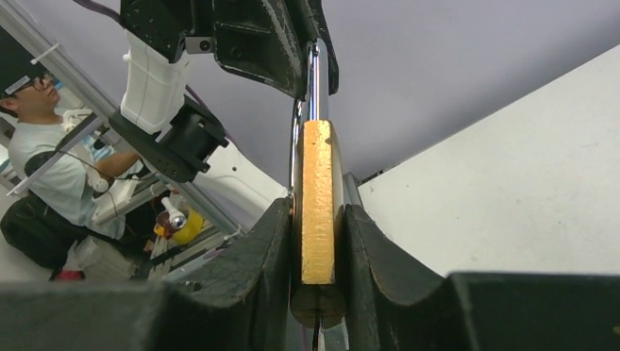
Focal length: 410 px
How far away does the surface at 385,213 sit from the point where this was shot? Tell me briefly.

Somewhere near 768 mm.

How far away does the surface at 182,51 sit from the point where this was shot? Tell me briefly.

Somewhere near 364 mm.

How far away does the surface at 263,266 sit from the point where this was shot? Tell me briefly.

Somewhere near 88 mm.

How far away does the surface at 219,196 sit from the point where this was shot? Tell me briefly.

Somewhere near 895 mm.

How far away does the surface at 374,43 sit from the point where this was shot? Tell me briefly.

Somewhere near 737 mm.

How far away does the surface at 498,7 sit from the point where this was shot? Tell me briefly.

Somewhere near 719 mm.

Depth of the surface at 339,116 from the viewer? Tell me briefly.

Roughly 821 mm.

